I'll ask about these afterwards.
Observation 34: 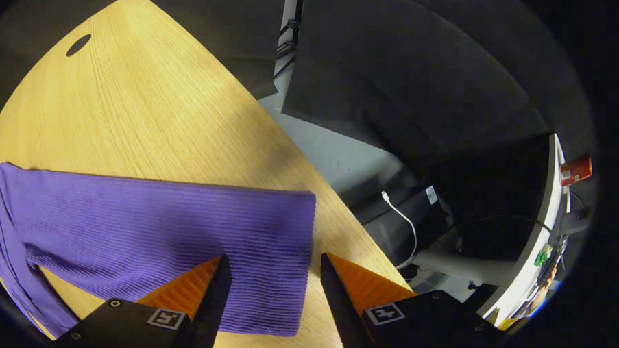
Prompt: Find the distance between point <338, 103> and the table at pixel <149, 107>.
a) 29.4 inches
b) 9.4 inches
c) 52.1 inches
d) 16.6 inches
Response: a)

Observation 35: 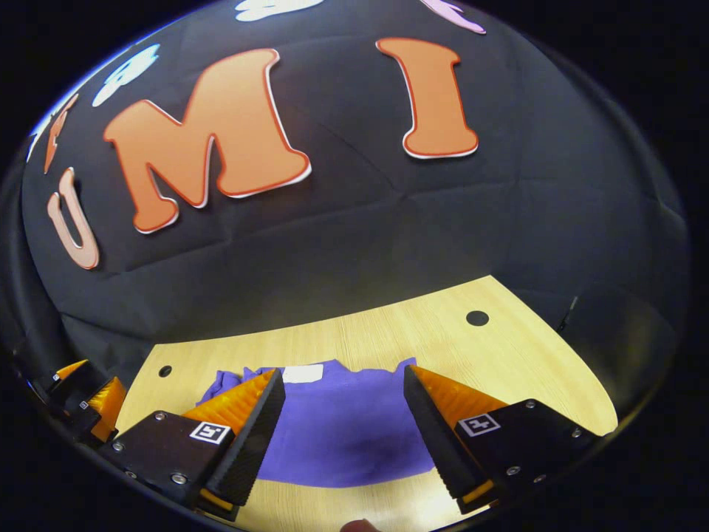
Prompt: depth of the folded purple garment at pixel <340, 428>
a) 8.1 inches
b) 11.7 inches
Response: b)

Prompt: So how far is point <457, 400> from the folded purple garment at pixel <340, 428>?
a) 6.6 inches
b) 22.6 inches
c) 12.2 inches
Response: c)

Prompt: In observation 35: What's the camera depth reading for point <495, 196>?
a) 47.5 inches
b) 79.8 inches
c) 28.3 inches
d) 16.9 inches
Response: d)

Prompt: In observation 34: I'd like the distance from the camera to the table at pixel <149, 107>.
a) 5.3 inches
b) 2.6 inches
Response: a)

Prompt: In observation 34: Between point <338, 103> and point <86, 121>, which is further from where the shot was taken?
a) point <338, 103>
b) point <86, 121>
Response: a)

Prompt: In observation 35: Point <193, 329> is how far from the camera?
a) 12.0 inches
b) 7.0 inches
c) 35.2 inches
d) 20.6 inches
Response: d)

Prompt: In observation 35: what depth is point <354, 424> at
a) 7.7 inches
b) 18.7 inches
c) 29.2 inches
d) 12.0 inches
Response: d)

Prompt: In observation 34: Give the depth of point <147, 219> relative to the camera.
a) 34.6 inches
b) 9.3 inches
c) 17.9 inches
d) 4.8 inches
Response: d)

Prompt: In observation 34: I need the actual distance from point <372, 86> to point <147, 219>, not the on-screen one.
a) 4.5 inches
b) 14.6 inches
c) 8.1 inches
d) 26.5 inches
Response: d)

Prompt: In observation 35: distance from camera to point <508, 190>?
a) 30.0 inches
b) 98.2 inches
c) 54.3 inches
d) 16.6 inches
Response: d)

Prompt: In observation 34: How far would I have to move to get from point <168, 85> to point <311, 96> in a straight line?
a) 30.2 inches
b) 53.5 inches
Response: a)

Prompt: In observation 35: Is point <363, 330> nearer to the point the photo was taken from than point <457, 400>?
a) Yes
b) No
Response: b)

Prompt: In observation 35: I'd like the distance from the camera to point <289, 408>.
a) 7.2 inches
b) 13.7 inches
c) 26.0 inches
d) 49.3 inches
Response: b)

